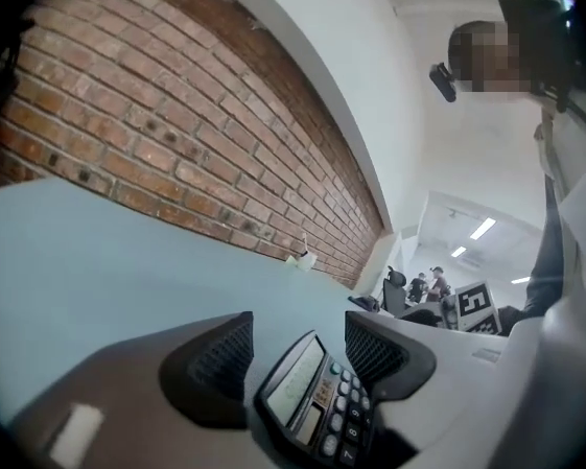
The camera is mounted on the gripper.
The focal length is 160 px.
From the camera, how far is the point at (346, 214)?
Looks like 1005 millimetres.
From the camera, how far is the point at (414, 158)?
Looks like 1217 millimetres.
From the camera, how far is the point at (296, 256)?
Looks like 802 millimetres.
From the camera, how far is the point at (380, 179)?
Looks like 868 millimetres.
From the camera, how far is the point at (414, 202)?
Looks like 1553 millimetres.
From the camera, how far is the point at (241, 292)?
Looks like 296 millimetres.
